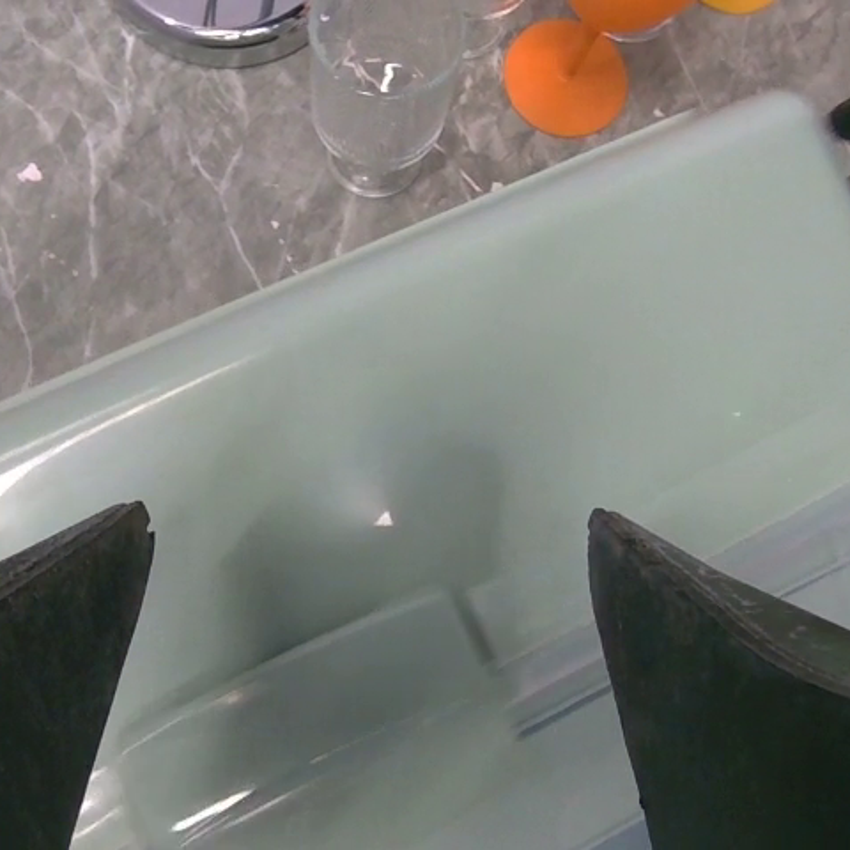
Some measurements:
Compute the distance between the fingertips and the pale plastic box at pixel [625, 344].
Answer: About 91 mm.
